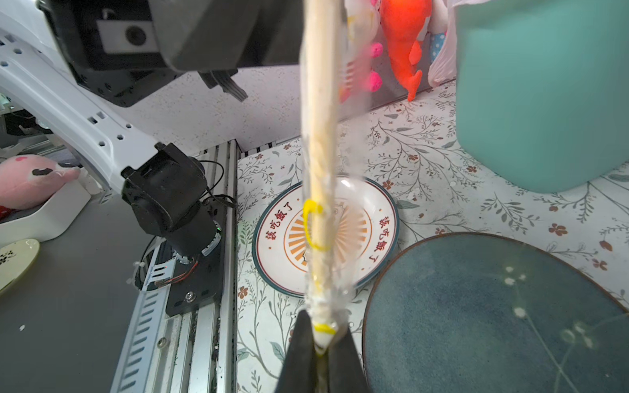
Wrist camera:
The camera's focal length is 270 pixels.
1. Range to the surface at 438,15? (Unit: millimeters)
501 mm.
2. For this image, determine the depth of the surface at 419,267. (Unit: millimeters)
293 mm.
3. quick q: the surface at 63,350 under 700 mm from the cam?
Yes.
4. how far away is the surface at 87,134 from the camera in this shot
(Unit: millimeters)
291 mm.
